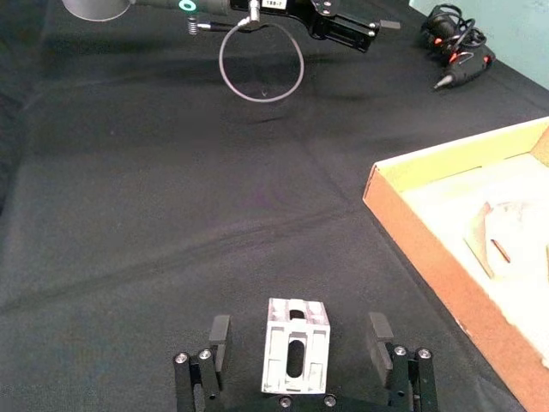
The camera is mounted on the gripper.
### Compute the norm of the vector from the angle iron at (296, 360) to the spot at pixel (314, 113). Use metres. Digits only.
0.258

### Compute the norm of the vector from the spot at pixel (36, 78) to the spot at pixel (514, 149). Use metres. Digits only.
0.505

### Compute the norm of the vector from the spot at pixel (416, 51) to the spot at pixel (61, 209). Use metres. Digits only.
0.487

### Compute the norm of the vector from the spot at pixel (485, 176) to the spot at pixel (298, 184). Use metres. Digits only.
0.177

